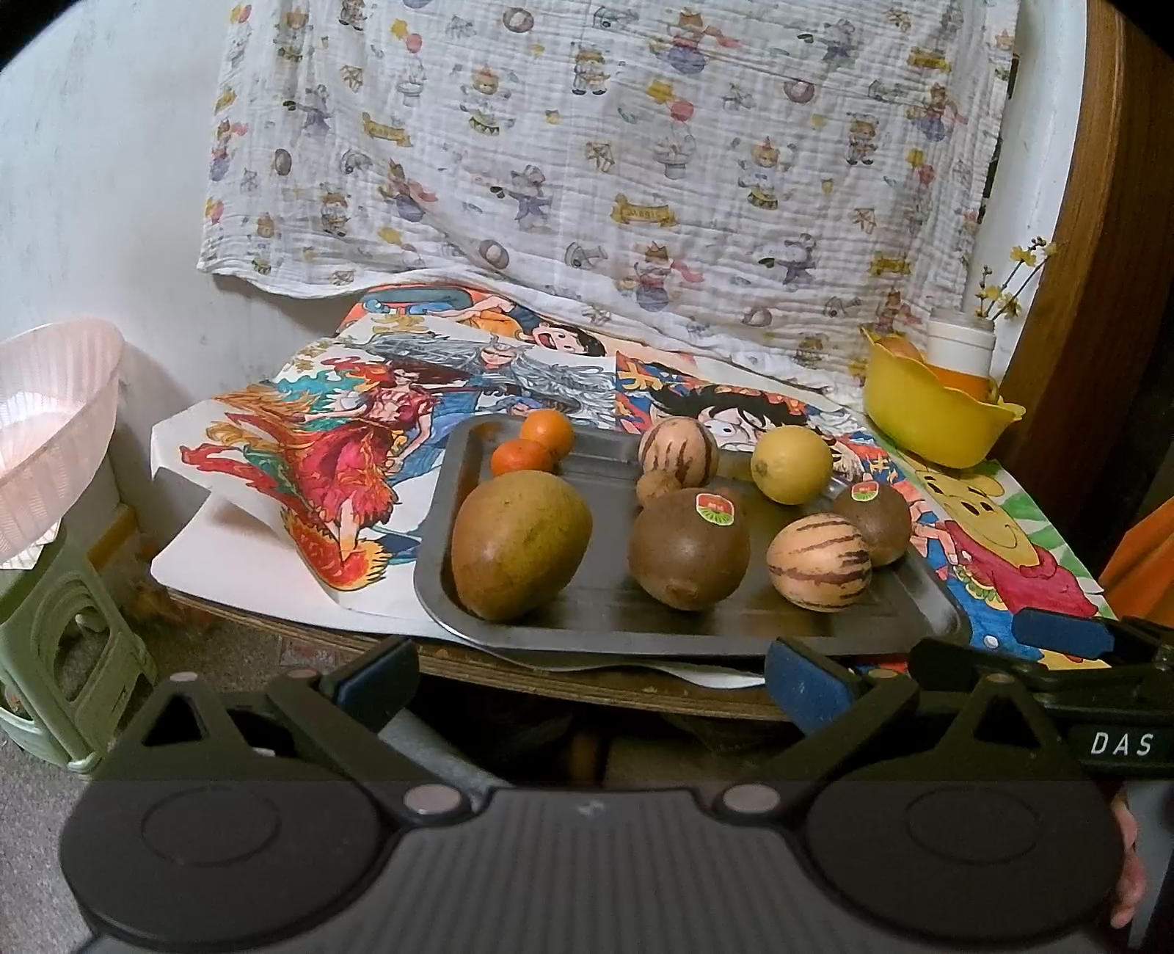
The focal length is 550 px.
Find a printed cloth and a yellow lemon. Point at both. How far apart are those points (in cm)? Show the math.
Printed cloth: pixel (602, 147), depth ≈ 48.1 cm
Yellow lemon: pixel (791, 464), depth ≈ 34.5 cm
Gap across the image ≈ 37.1 cm
Depth gap = 48.1 − 34.5 = 13.6 cm
Straight-line distance = √(gap across the image² + depth gap²) = √(37.1² + 13.6²) = 39.5 cm
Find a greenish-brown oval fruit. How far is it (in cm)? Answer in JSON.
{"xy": [519, 553], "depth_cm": 19.6}
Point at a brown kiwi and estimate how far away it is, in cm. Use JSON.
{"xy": [688, 547], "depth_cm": 22.7}
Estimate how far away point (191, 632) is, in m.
0.814
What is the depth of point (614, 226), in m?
0.531
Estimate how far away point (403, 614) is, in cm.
21.2
